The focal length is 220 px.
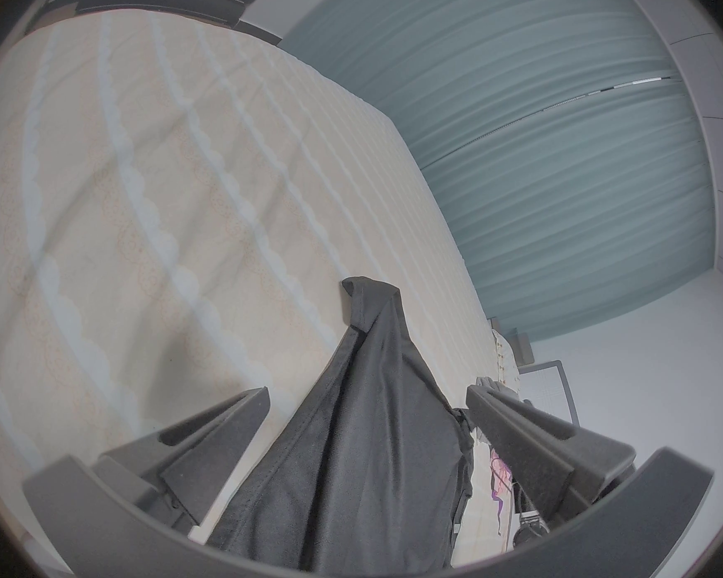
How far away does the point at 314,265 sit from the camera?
8.60 inches

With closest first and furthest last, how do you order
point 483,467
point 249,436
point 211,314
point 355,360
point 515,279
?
point 249,436
point 211,314
point 355,360
point 483,467
point 515,279

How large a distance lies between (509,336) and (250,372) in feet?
6.819

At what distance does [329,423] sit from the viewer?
16.1 centimetres

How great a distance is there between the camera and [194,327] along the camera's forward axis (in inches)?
4.57

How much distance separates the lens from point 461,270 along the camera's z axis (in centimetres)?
98.3

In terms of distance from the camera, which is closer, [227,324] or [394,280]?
[227,324]

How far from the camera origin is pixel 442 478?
0.280 meters

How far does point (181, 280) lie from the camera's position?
0.116m

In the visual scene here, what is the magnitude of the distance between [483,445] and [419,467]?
481mm

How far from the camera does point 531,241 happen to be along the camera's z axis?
1.211 meters

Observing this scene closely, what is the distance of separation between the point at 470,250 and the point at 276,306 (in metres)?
1.551

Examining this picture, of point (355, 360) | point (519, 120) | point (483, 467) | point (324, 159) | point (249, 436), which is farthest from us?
point (519, 120)

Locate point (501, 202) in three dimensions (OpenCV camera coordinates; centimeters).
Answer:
(91.4, -56.9, 118.4)

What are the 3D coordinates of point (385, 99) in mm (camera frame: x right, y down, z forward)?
(151, -1263, 1133)

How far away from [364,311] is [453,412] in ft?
1.045

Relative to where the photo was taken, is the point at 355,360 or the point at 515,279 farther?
the point at 515,279

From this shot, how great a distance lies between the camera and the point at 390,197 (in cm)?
47.2

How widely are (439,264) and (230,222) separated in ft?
1.938

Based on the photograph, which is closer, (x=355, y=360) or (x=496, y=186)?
(x=355, y=360)

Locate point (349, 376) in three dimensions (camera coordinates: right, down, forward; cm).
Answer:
(-1.1, 8.2, 19.5)

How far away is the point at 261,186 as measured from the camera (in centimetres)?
18.9

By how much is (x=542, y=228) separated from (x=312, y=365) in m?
1.651
